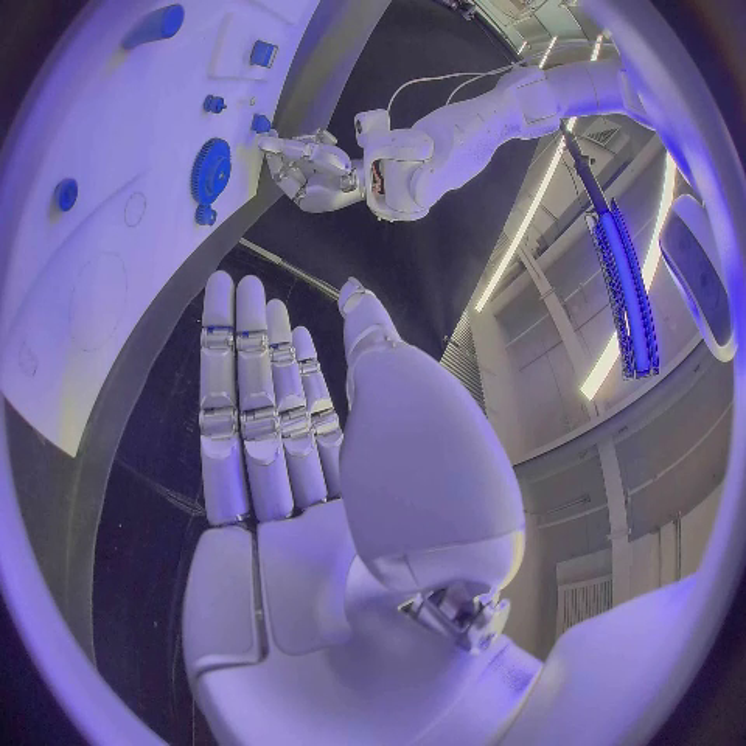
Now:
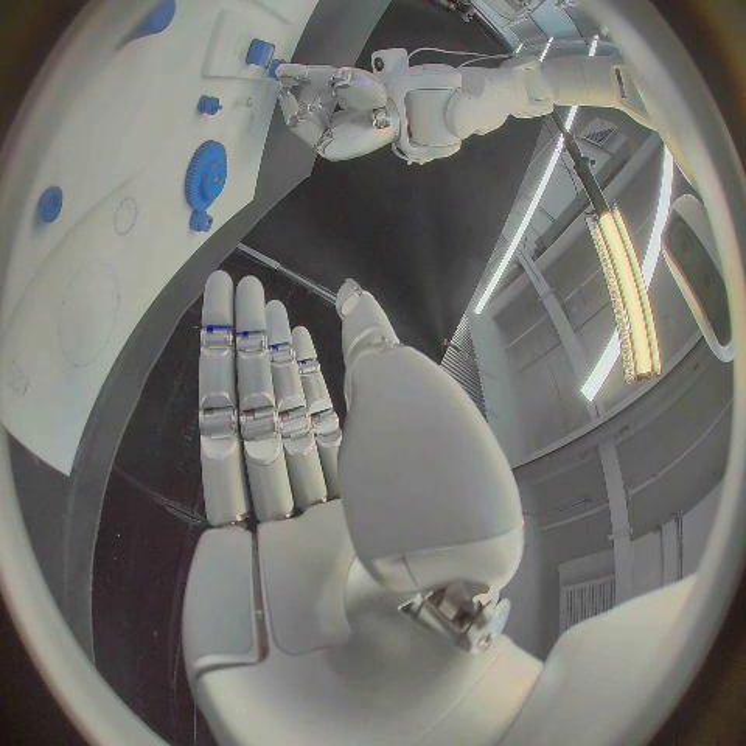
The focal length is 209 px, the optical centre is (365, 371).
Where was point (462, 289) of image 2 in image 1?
[463, 286]
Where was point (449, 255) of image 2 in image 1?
[450, 252]
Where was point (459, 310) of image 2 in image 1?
[459, 307]
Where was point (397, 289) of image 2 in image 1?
[397, 285]
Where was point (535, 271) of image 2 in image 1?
[536, 269]
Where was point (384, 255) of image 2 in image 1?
[385, 251]
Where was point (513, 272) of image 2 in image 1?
[514, 270]
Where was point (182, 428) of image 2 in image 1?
[184, 419]
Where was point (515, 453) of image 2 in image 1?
[515, 450]
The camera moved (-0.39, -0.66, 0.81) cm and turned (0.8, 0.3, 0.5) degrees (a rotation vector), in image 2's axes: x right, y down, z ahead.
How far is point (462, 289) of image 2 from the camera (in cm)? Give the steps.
Same point in image 1: (463, 286)
Lens distortion: too large to triangulate
Depth ~ 122.5 cm
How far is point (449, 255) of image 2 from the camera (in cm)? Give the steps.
Same point in image 1: (450, 252)
Lens distortion: too large to triangulate
Depth ~ 110.5 cm
